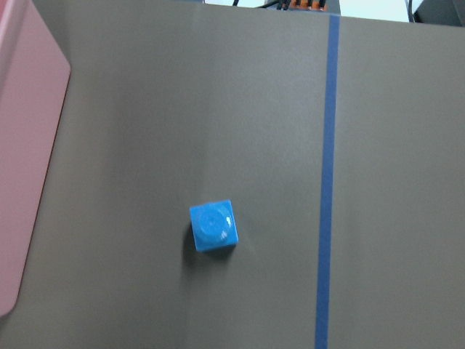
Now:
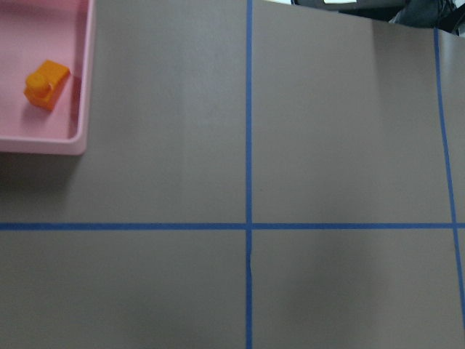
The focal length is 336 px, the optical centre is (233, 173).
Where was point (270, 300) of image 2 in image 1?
out of view
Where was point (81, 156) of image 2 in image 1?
[7, 316]
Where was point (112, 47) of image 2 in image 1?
[91, 119]
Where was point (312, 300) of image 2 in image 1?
out of view
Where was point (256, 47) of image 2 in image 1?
[347, 108]
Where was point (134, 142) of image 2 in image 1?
[101, 293]
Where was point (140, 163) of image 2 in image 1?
[107, 335]
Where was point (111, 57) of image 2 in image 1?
[88, 135]
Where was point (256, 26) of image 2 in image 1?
[347, 70]
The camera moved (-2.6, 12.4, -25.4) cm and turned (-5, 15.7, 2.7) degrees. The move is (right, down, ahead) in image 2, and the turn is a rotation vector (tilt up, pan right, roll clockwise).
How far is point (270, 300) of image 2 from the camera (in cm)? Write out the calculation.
In image 1: out of view, so can't triangulate
Estimated depth ≈ 50.3 cm
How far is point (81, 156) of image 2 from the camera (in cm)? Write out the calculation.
In image 1: (7, 316)
Lens distortion: small
Corrected for the turn = (7, 316) rotated by (5, -15.7, -2.7) degrees = (-138, 330)
Disparity in x = -138 − 81 = -219 px
Pixels from centre = -138 − 233 = -371 px
Depth = (focal length × move right − pixels from centre × move ahead) ÷ disparity = (336 × (-2.6) − (-371) × (-25.4)) ÷ (-219) = (-873.6 − 9423.4) ÷ (-219) = -10297 ÷ (-219) = 47.0 cm
